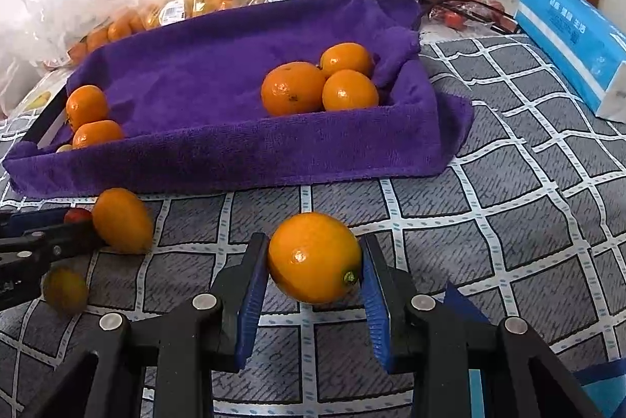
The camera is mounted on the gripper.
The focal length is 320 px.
Input: If someone blew on the checked grey cloth at pixel <564, 224> from the side facing away from the middle of the photo, which way would it drift in the image, left or right?
Output: Left.
Input: Which side edge of the frame is the checked grey cloth at pixel <564, 224> closest to: right or left?
Output: Right.
